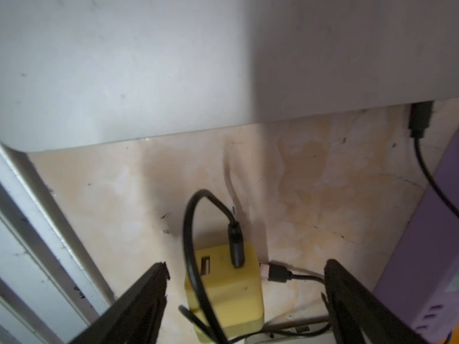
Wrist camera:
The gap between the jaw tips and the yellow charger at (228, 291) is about 1.1 centimetres.
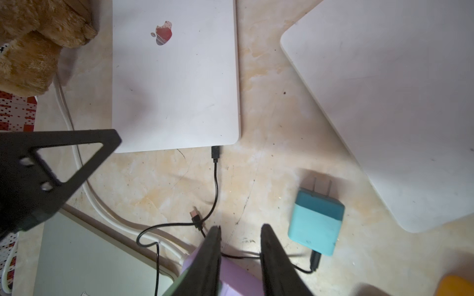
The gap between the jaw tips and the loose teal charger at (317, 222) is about 9.2 centimetres.
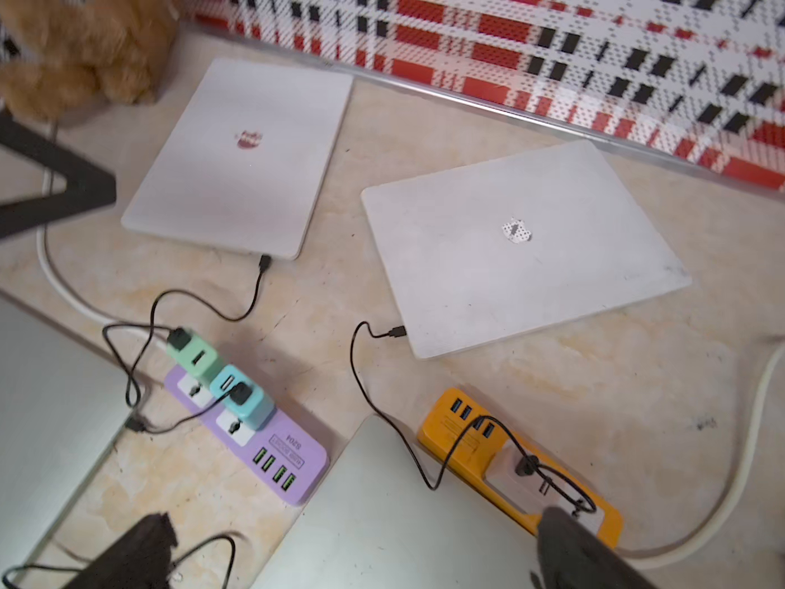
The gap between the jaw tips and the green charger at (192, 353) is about 23.7 centimetres.
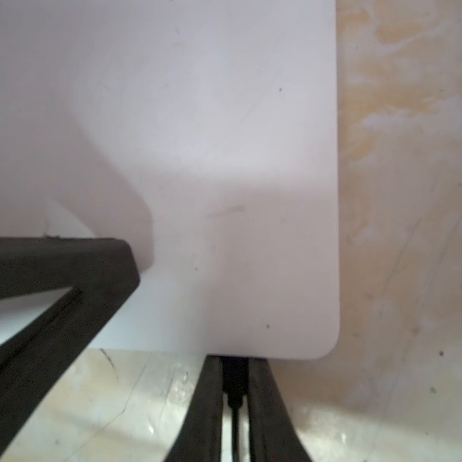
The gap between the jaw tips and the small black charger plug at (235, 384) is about 0.4 centimetres.
